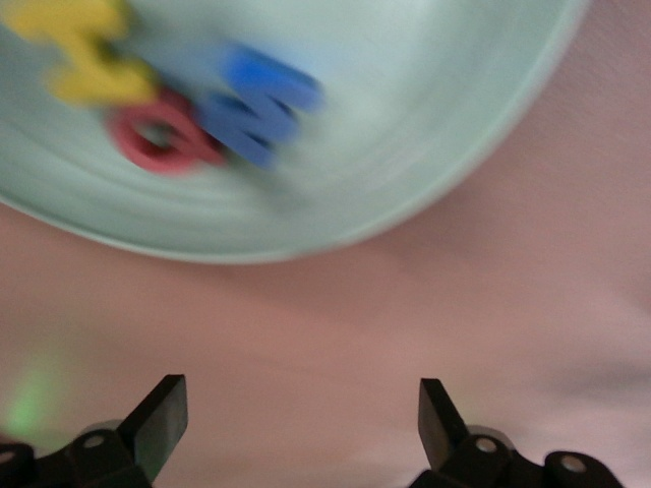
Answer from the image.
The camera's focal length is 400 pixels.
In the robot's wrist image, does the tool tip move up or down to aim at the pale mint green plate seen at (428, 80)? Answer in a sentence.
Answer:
That's a move up.
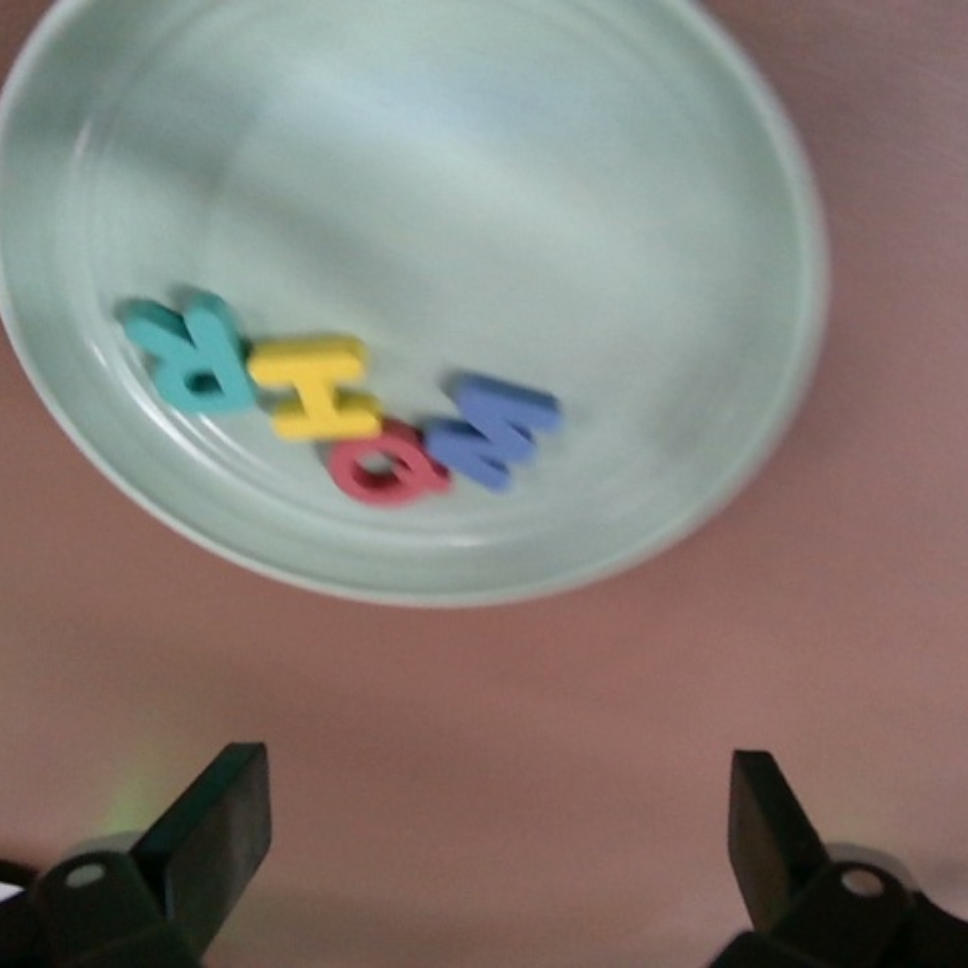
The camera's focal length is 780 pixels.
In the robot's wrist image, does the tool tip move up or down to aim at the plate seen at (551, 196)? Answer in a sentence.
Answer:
That's a move up.
